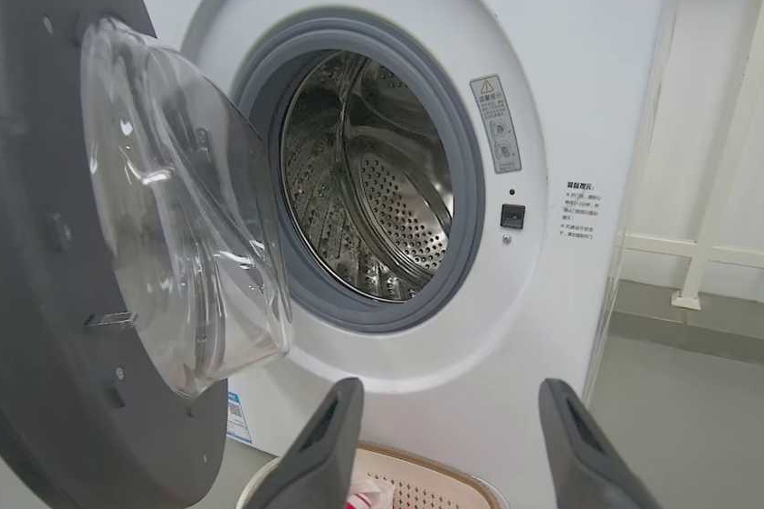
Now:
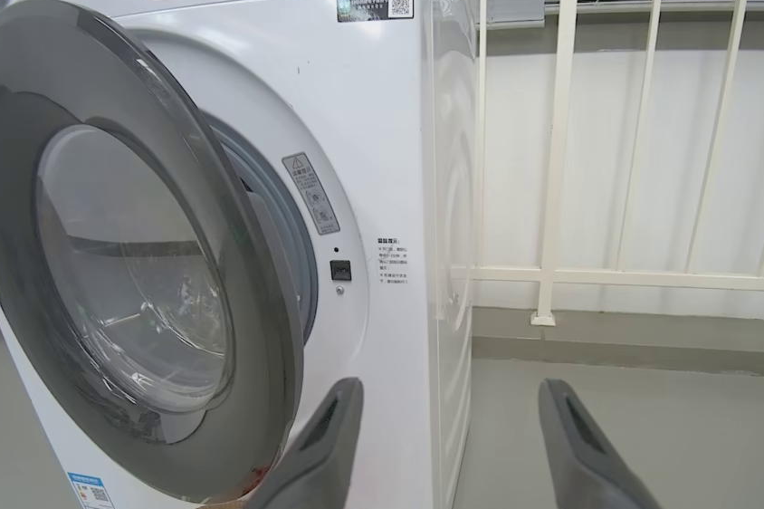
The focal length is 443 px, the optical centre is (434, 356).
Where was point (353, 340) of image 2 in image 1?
[510, 297]
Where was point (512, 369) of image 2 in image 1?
[641, 351]
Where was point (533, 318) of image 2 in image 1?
[675, 298]
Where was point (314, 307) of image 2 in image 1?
[473, 255]
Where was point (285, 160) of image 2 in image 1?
[473, 83]
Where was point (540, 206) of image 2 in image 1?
[707, 170]
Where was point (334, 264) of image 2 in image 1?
[506, 208]
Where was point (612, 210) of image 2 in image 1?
out of view
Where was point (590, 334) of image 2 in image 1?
[741, 325]
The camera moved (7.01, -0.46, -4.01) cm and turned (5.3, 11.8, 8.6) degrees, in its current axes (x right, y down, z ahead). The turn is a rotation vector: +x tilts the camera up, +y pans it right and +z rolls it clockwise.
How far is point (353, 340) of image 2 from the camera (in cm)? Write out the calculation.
In image 1: (510, 297)
Lens distortion: small
Without the rotation = (510, 297) rotated by (-5.3, -11.8, -8.6) degrees = (412, 335)
Shift in x = 412 - 353 = 59 px
Pixels from centre = 412 - 434 = -22 px
Depth = (focal length * move right - pixels from centre * move ahead) / shift = (443 * 7.01 - (-22) * (-4.01)) / 59 = (3105.43 - 88.22) / 59 = 3017.21 / 59 = 51.1 cm
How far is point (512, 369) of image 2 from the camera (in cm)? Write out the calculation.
In image 1: (641, 351)
Lens distortion: small
Without the rotation = (641, 351) rotated by (-5.3, -11.8, -8.6) degrees = (539, 369)
Shift in x = 539 - 512 = 27 px
Pixels from centre = 539 - 434 = 105 px
Depth = (focal length * move right - pixels from centre * move ahead) / shift = (443 * 7.01 - 105 * (-4.01)) / 27 = (3105.43 - (-421.05)) / 27 = 3526.48 / 27 = 130.6 cm
